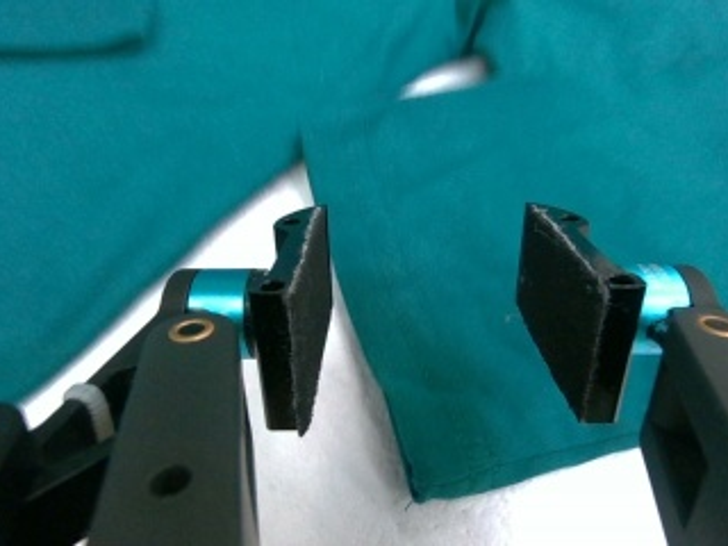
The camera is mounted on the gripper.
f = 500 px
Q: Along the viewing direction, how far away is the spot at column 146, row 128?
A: 14.8 cm
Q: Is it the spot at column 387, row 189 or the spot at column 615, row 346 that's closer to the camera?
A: The spot at column 615, row 346
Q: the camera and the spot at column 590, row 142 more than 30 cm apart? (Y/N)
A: N
